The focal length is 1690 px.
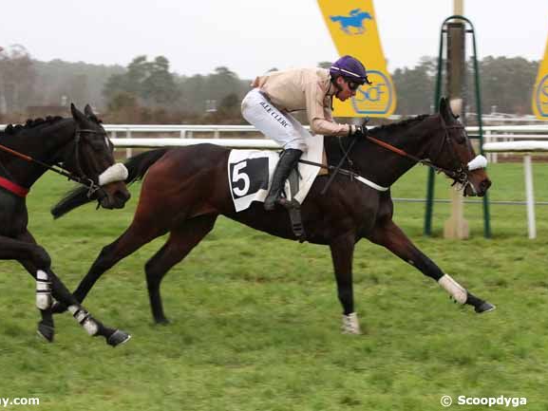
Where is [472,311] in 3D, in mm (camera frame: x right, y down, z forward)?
(1422, 762, 12077)

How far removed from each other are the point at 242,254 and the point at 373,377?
699cm

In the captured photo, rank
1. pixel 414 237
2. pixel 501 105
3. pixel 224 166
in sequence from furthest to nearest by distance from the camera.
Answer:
pixel 501 105 > pixel 414 237 > pixel 224 166

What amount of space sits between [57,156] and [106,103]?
38092mm

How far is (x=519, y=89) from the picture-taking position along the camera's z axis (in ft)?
116

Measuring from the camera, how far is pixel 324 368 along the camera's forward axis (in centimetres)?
956

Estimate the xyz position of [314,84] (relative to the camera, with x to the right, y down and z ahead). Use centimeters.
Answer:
(27, -80, 1118)

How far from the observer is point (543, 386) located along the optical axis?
8.79 metres

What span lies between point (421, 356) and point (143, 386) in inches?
74.2

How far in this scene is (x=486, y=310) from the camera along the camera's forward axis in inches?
468

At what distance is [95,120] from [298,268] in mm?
4440

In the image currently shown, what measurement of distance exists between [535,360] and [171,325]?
9.82 ft

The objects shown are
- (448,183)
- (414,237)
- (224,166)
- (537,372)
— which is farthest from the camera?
(448,183)

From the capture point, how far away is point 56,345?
10.6 metres

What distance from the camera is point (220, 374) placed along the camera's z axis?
941cm

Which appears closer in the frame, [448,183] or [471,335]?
[471,335]

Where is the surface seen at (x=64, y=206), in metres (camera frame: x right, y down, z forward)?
(-1.52, 0.01, 12.19)

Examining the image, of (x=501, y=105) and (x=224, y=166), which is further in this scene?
(x=501, y=105)

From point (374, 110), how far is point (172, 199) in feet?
22.0

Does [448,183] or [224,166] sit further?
[448,183]

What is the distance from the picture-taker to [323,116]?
36.8 feet

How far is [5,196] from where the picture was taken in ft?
34.9

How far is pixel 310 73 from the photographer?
37.1 feet
